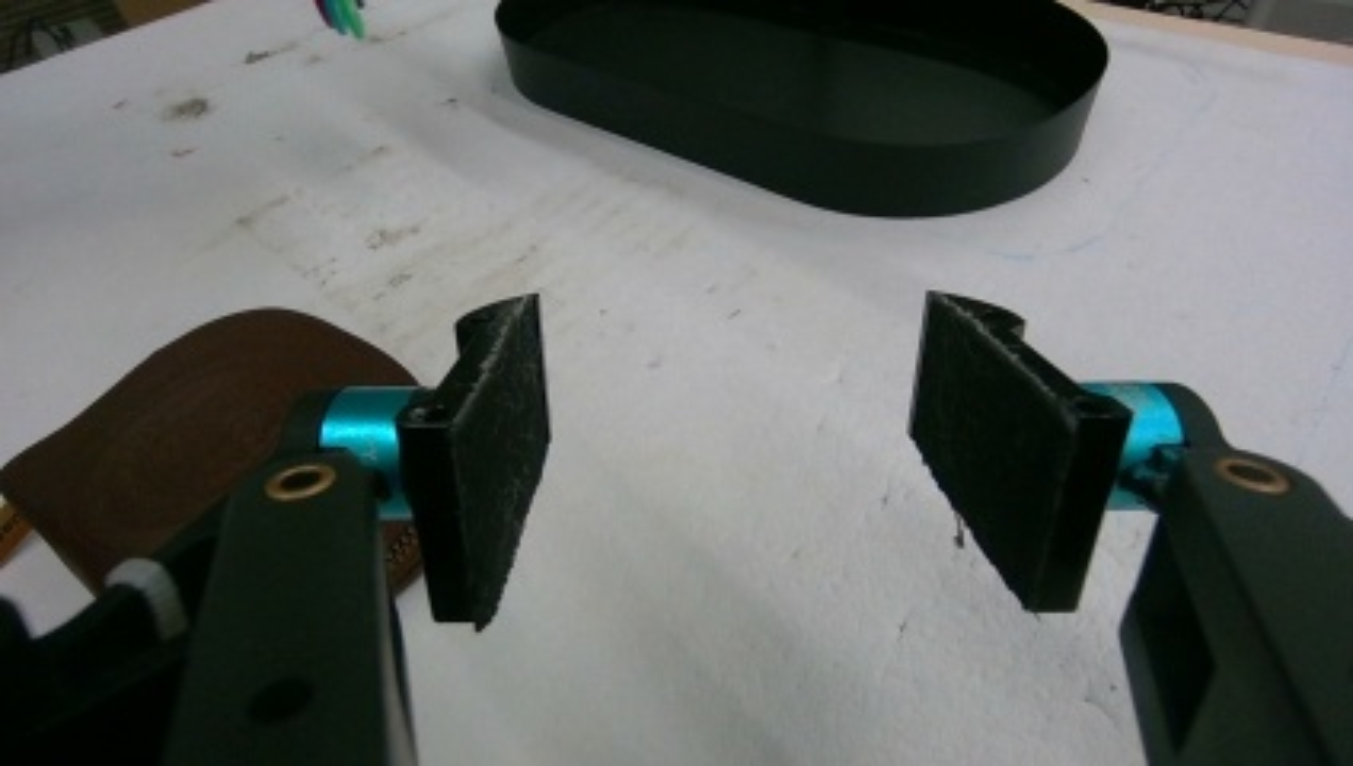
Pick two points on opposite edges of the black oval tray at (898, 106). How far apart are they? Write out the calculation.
Actual size ≈ 22.1 cm
Edge pixels: (556, 108), (1089, 108)
Apparent size = 1089 - 556 = 533 px
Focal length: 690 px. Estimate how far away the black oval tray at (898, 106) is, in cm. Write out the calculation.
Depth = focal length × actual size / apparent size = 690 × 22.1 / 533 = 28.6 cm
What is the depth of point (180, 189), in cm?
32.3
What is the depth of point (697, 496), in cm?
18.2
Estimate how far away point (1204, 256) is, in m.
0.222
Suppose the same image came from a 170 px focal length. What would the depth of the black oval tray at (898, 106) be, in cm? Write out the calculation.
Depth = focal length × actual size / apparent size = 170 × 22.1 / 533 = 7.0 cm
